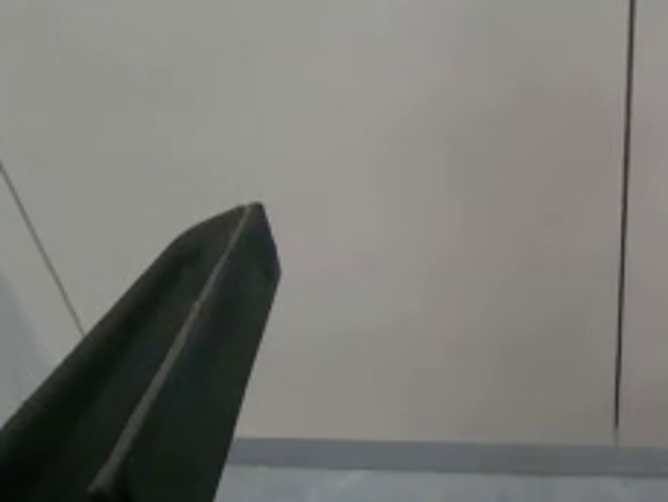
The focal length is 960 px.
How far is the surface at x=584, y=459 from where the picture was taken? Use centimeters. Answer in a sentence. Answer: The surface at x=584, y=459 sits 83.3cm from the camera.
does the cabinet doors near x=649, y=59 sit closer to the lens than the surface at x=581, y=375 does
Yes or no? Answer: Yes
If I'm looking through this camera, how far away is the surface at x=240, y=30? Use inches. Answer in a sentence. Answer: Relative to the camera, the surface at x=240, y=30 sits at a depth of 22.3in.
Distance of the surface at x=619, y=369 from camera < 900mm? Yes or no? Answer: Yes
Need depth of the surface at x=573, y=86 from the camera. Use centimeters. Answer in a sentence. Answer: Measured from the camera, the surface at x=573, y=86 is 53.8cm away.
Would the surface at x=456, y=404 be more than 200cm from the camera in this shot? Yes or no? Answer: No
